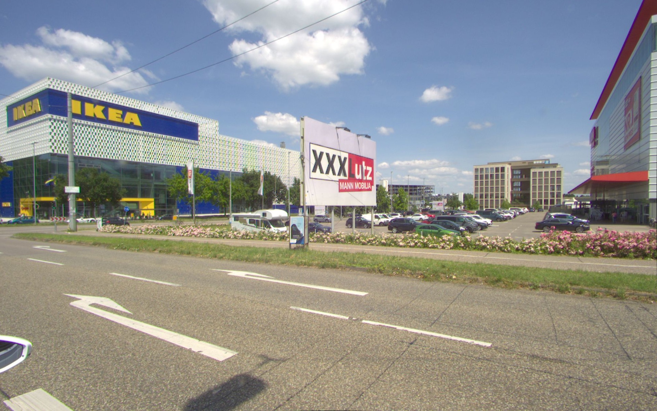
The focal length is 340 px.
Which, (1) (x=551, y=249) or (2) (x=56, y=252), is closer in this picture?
(1) (x=551, y=249)

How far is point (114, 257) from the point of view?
11.9 metres

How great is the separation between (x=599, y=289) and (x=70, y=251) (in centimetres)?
1766

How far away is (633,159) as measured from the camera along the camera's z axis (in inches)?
1961

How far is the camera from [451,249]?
12467 millimetres

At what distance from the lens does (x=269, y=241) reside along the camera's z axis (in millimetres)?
16468

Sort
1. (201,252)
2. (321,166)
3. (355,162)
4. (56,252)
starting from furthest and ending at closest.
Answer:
(355,162)
(321,166)
(56,252)
(201,252)

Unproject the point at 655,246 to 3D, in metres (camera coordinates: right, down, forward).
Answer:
(9.11, 0.94, 9.37)

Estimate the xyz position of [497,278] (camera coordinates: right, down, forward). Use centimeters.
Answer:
(355, 135, 708)

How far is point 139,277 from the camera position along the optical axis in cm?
802

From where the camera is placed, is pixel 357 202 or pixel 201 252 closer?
pixel 201 252

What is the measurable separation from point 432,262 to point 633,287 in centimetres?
382

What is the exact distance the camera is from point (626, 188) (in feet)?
177

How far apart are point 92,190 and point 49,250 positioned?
216 feet

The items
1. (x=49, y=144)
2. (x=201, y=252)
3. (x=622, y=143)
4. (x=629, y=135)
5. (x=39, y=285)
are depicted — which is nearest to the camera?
(x=39, y=285)

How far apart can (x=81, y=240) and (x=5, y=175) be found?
246 ft

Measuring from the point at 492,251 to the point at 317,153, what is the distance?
30.9 feet

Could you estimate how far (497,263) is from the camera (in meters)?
9.12

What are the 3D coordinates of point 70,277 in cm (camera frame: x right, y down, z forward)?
(-616, 151, 801)

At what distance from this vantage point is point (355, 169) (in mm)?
20706

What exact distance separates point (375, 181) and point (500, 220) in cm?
4631

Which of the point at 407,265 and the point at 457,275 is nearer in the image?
the point at 457,275

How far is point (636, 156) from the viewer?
156 feet
